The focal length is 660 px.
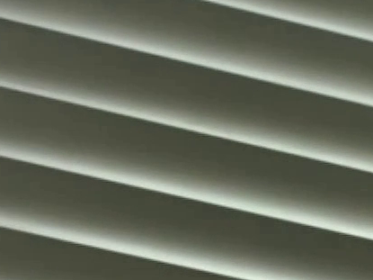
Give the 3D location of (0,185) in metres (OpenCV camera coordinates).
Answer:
(-0.052, 0.014, 0.199)

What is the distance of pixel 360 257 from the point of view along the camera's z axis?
18.9cm

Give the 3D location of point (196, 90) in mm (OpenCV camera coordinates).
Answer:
(3, -14, 197)

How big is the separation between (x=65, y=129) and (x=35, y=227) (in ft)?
0.095

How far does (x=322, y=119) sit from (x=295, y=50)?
2.2cm

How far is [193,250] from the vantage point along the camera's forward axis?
0.633ft

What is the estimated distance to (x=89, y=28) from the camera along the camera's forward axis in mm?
202

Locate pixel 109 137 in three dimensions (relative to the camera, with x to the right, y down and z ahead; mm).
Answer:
(-22, 0, 198)

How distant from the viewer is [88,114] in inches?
7.85

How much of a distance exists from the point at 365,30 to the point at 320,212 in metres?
0.056

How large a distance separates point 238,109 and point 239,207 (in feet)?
0.094

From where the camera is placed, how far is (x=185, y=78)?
198 millimetres

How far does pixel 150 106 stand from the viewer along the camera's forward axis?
7.79 inches

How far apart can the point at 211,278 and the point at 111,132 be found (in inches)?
2.01

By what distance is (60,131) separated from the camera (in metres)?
0.199

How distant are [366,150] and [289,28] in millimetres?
43

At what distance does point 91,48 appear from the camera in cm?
20.1

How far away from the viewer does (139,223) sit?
0.639 feet
